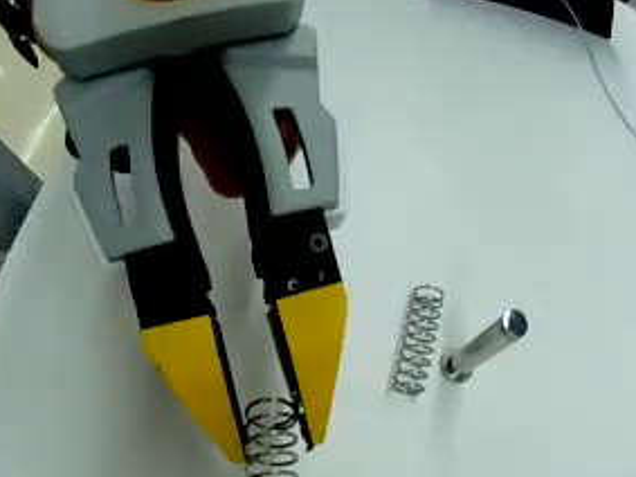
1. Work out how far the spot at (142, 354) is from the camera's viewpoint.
approximately 19.8 cm
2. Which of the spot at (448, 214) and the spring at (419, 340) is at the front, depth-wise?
the spring at (419, 340)
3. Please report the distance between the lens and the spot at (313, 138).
approximately 14.1 cm
